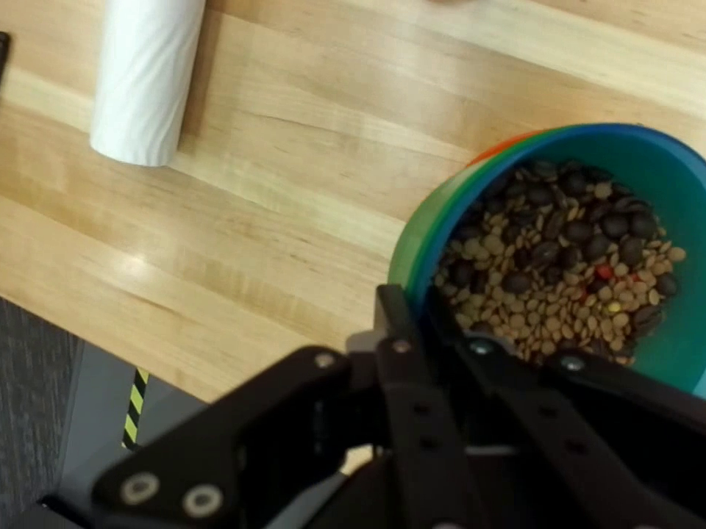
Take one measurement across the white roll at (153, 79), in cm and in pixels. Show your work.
True span ≈ 5.1 cm
Edges: (99, 70), (188, 85)
Span in the image = √((188 − 99)² + (85 − 70)²) = 90 px
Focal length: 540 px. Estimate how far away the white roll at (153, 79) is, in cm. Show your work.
Depth = focal length × true span ÷ span in the image = 540 × 5.1 ÷ 90 = 30.6 cm
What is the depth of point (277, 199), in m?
0.351
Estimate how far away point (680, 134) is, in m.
0.268
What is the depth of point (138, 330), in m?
0.424
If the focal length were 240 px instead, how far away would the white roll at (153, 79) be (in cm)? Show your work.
Depth = focal length × true span ÷ span in the image = 240 × 5.1 ÷ 90 = 13.6 cm
